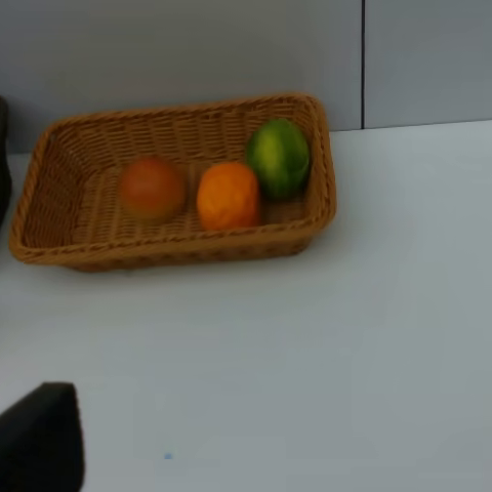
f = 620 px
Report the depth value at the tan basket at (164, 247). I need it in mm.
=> 528 millimeters
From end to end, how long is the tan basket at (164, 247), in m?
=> 0.296 meters
